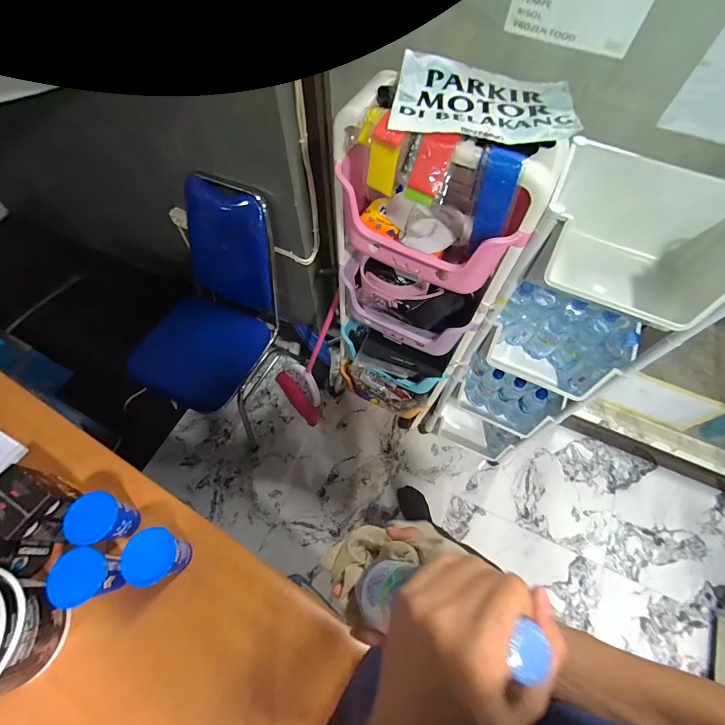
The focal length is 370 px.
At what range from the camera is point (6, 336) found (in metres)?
1.606

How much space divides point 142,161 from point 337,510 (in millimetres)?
2010

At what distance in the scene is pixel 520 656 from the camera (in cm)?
20.8

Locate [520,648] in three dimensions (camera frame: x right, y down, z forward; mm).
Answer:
(91, 165, 210)

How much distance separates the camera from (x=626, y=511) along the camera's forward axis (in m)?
1.651

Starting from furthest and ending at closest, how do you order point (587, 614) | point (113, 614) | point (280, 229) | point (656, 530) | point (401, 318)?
1. point (656, 530)
2. point (587, 614)
3. point (280, 229)
4. point (401, 318)
5. point (113, 614)

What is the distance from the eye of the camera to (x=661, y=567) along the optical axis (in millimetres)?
1549

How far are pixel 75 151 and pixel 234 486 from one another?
1.893 metres

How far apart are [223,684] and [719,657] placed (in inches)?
77.15

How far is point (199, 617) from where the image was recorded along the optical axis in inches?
26.79

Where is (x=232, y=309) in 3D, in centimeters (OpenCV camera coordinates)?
(-61.0, -24.9, 172.0)

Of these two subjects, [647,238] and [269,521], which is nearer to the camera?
[647,238]

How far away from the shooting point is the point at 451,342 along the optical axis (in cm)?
101.2

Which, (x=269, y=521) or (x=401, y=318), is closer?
(x=401, y=318)

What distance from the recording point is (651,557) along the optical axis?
5.141 feet

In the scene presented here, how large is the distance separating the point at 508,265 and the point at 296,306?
109.3 cm

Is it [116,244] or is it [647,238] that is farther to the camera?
[116,244]

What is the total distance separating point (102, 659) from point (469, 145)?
44.30 inches

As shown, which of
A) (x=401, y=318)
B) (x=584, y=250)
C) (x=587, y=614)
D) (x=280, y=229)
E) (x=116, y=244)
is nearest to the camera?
(x=584, y=250)

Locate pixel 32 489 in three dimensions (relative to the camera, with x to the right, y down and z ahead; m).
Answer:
(-0.588, 0.226, 0.651)

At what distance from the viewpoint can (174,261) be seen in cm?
227.3

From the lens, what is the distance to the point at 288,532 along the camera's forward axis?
152.5 centimetres

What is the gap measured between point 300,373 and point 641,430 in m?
1.968
